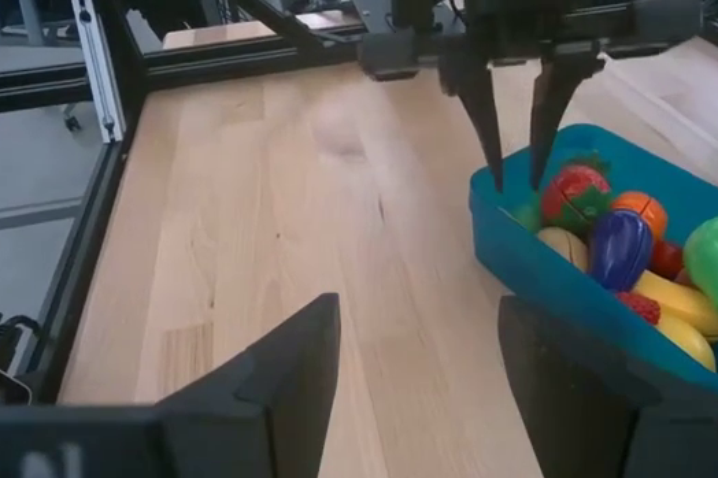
Q: In the direction the gripper is pointing, how far off is the smooth teal plastic tupperware?
[1] 4 cm
[2] 17 cm
[3] 36 cm
[4] 8 cm
A: 2
Q: In the direction the gripper is pointing, how far off is the dark blue-purple eggplant?
[1] 32 cm
[2] 15 cm
A: 2
Q: In the direction the gripper is pointing, how far off is the red berry at pixel x=646, y=307?
[1] 12 cm
[2] 7 cm
[3] 4 cm
A: 1
Q: lateral offset of the dark blue-purple eggplant from the gripper fingers?
[1] right 13 cm
[2] left 13 cm
A: 1
Q: The red berry at pixel x=646, y=307 is on the left or the right of the end effector?
[1] left
[2] right
A: 2
Q: Which way should I jog the tool to line it up with the smooth teal plastic tupperware, left or right?
[1] left
[2] right
A: 2
